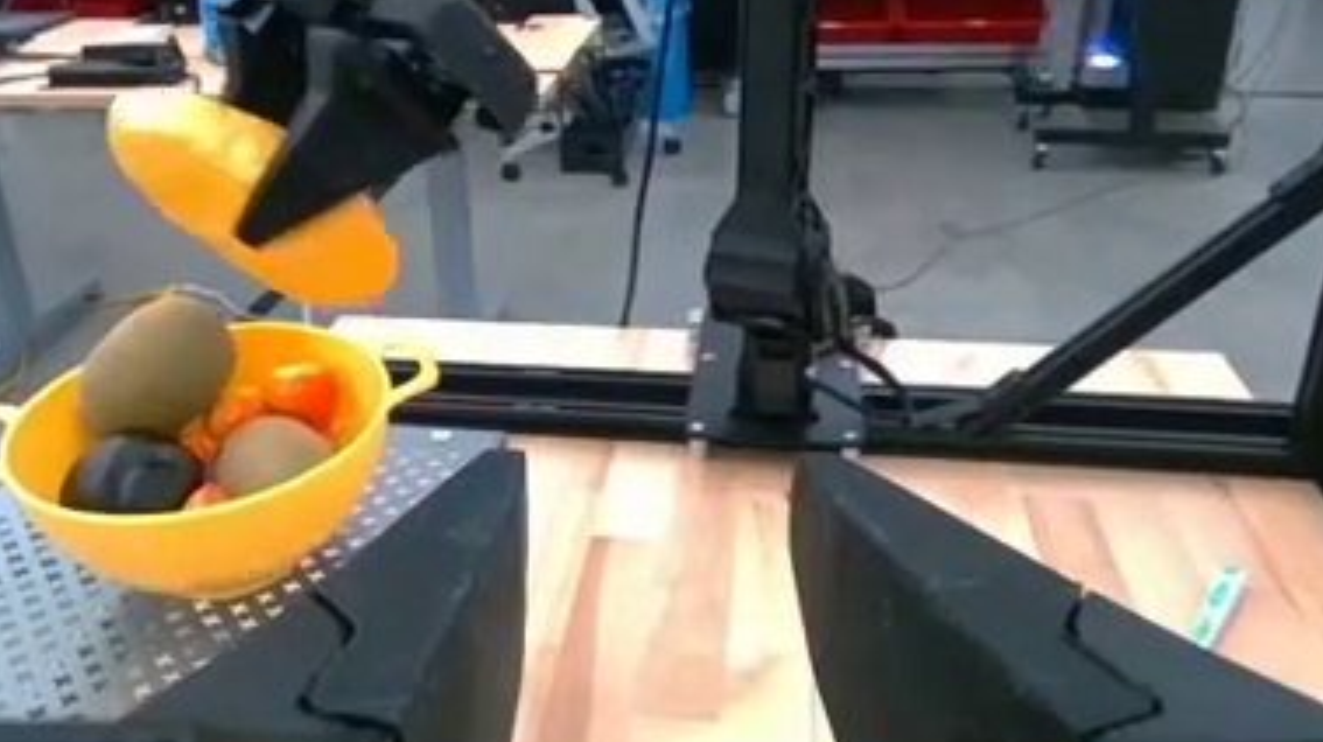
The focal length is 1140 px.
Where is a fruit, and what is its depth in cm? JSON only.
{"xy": [278, 446], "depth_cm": 45.1}
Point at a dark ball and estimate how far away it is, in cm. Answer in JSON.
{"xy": [138, 477], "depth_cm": 43.3}
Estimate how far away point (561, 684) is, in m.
0.622
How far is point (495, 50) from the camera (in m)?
0.362
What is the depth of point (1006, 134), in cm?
430.4
